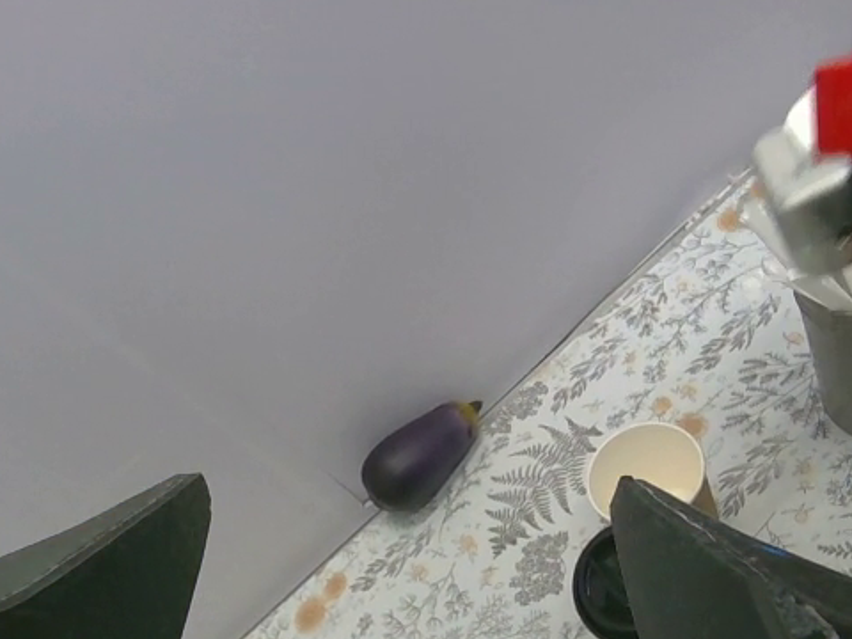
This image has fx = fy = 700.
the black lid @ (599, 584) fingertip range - 35 cm
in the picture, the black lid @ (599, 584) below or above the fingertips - below
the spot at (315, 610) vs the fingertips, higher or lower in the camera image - lower
